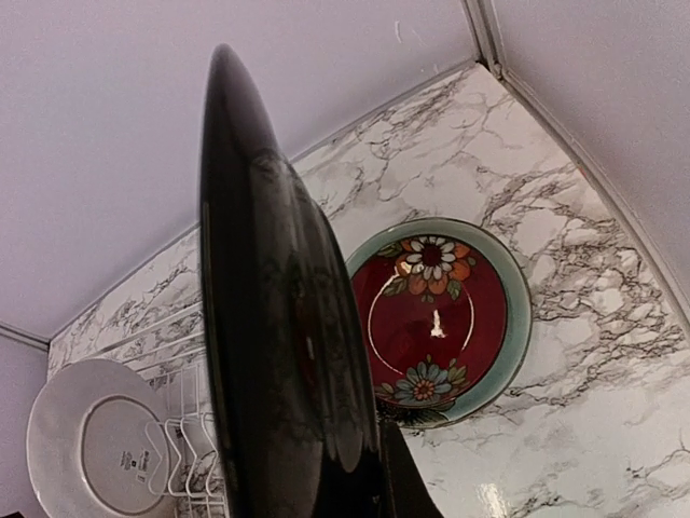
1. what is distance of point (480,425) to the camera
(in inches)
10.9 in
2. Guess how far point (305,124) is from the lens. (in inches)
19.9 in
3. Please tell me the depth of point (444,246) as seen from the camera. (in inches)
13.2 in
4. Work out whether point (508,98) or point (580,234) is the more distant one.
point (508,98)
5. Camera-to-point (549,257) range in inches?
12.0 in
